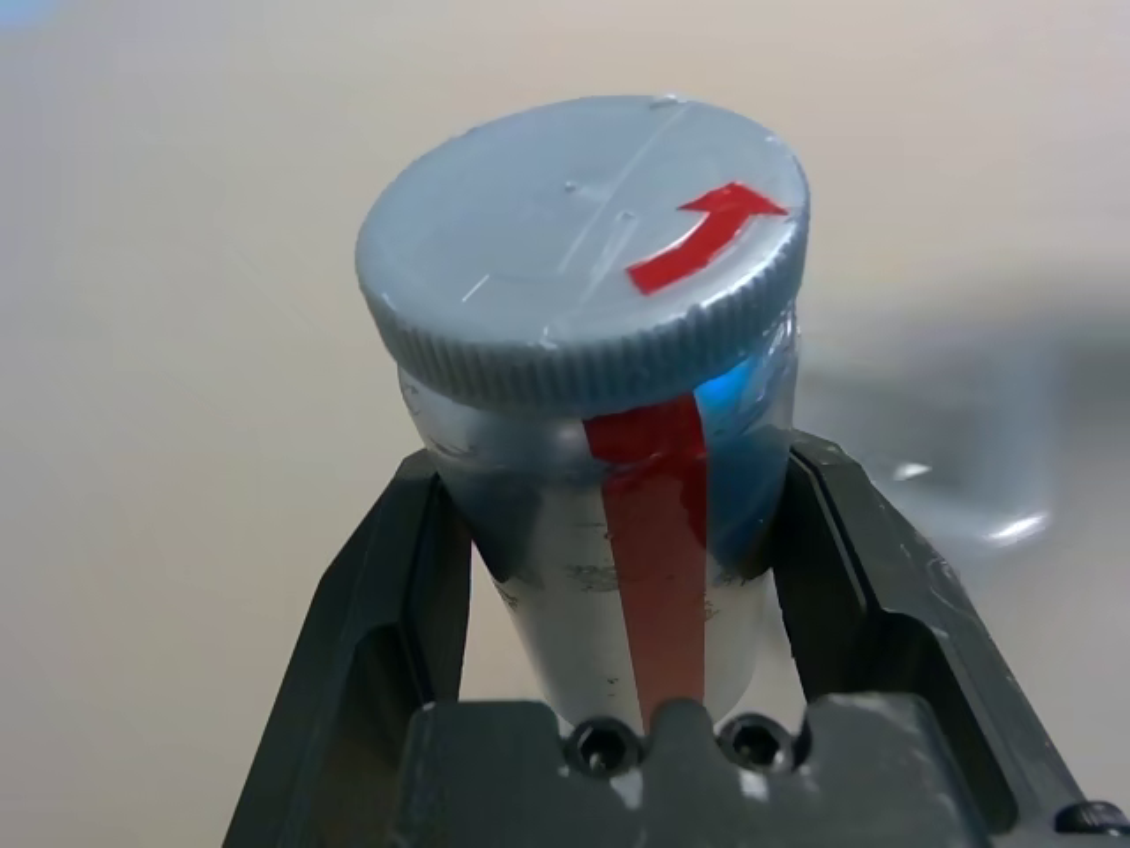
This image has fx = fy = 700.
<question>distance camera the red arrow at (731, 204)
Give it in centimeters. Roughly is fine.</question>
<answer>8 centimeters</answer>
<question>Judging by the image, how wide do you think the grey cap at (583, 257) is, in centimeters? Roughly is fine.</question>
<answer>5 centimeters</answer>
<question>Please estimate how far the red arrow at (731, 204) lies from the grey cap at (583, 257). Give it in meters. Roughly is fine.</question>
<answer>0.02 meters</answer>
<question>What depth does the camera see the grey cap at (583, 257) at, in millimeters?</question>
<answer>76 millimeters</answer>
